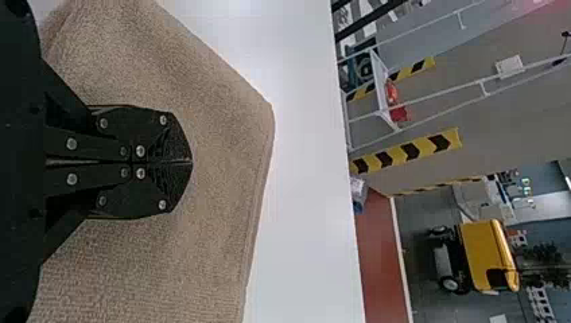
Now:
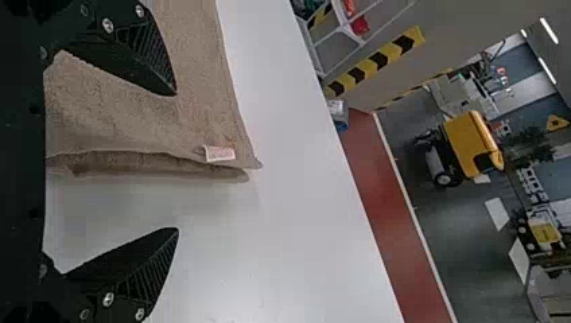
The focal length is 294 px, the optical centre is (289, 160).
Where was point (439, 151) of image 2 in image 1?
[450, 252]
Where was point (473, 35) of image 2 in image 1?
[511, 152]
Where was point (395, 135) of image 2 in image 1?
[407, 223]
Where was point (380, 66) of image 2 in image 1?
[410, 158]
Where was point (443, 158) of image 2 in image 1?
[454, 261]
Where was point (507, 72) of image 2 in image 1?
[531, 182]
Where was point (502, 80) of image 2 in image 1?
[526, 190]
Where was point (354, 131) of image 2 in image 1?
[368, 211]
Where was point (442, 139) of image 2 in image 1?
[456, 241]
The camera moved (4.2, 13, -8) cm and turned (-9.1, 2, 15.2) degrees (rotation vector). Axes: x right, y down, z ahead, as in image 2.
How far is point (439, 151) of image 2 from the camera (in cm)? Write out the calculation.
Same point in image 1: (450, 252)
Lens distortion: small
Corrected for the turn = (450, 252) rotated by (9.1, -2, -15.2) degrees = (445, 161)
Shift in y = 161 - 151 = 10 px
Pixels from centre = 161 - 160 = 1 px
Depth = (focal length * move down - pixels from centre * move ahead) / shift = (294 * 13 - 1 * (-8)) / 10 = (3822 - (-8)) / 10 = 3830 / 10 = 383.0 cm
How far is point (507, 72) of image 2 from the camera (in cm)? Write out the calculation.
Same point in image 1: (531, 182)
Lens distortion: small
Corrected for the turn = (531, 182) rotated by (9.1, -2, -15.2) degrees = (510, 73)
Shift in x = 510 - 507 = 3 px, too small to triangulate
Depth by eye: about 1041.5 cm
